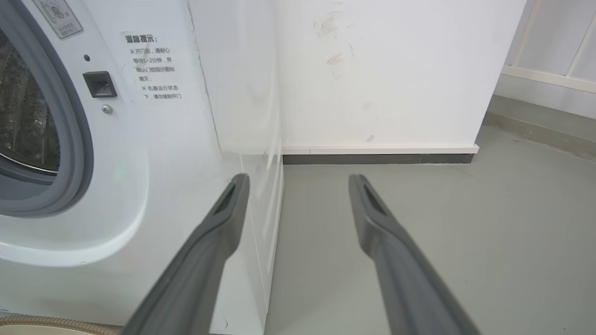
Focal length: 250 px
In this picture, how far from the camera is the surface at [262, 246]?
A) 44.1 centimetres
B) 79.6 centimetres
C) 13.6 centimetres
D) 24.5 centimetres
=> A) 44.1 centimetres
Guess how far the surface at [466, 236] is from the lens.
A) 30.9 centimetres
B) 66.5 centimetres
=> B) 66.5 centimetres
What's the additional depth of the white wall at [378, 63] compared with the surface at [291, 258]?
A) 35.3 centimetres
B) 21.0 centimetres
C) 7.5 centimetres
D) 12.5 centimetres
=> D) 12.5 centimetres
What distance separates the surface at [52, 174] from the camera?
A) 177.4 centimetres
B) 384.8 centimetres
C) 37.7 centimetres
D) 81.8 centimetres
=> C) 37.7 centimetres
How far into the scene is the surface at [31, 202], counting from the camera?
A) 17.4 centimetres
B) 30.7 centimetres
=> B) 30.7 centimetres
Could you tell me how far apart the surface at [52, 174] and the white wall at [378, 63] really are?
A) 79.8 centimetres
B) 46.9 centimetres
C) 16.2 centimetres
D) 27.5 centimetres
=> A) 79.8 centimetres
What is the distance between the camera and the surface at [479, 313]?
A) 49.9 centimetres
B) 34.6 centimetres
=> A) 49.9 centimetres
